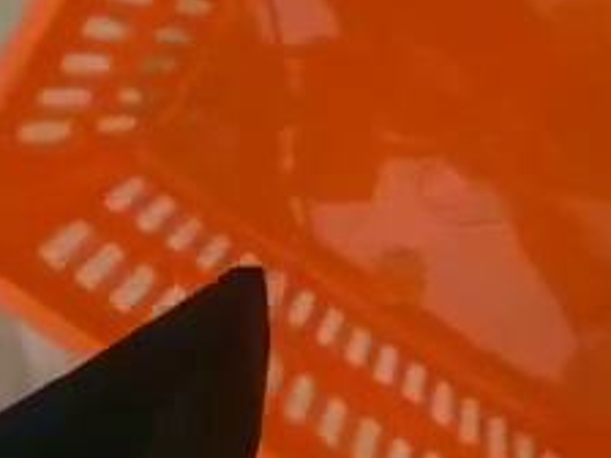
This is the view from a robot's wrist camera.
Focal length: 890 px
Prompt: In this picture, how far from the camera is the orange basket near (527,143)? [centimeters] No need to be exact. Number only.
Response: 18

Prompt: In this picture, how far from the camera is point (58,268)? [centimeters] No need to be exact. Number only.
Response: 15

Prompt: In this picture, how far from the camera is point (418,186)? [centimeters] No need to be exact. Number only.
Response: 19

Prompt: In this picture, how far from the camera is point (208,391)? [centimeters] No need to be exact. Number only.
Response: 8

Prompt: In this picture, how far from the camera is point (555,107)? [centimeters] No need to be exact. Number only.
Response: 18

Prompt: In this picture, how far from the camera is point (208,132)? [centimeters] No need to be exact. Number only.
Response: 19

